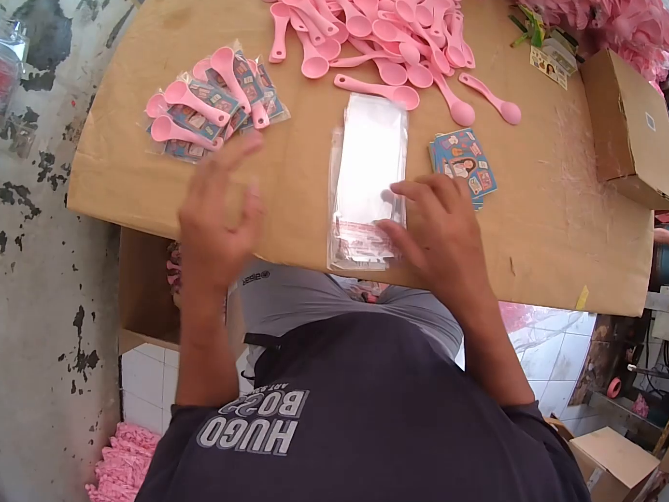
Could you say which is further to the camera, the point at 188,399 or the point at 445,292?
the point at 188,399

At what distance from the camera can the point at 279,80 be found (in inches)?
13.97

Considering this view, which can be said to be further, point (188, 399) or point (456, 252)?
point (188, 399)

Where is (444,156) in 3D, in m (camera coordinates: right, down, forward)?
(0.140, -0.119, 0.346)

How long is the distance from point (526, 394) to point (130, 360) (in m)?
1.768

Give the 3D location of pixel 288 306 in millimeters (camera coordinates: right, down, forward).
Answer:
(-88, 107, 557)

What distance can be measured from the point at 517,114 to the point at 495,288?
26.3 cm

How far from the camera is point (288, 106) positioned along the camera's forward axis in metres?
0.354

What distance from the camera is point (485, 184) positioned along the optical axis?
0.346m

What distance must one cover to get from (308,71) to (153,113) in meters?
0.223

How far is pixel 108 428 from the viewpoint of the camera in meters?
1.129

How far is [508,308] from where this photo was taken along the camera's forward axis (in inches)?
24.80

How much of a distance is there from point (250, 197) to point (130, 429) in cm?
188.5

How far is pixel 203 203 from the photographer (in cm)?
22.9

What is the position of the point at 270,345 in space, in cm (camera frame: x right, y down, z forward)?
(-11.6, 17.2, 51.4)

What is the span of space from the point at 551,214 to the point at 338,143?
1.096ft

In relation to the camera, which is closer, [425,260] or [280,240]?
[425,260]

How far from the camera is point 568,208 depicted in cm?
36.0

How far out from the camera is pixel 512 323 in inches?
24.74

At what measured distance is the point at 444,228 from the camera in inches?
10.59

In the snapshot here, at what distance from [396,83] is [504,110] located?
0.174 m
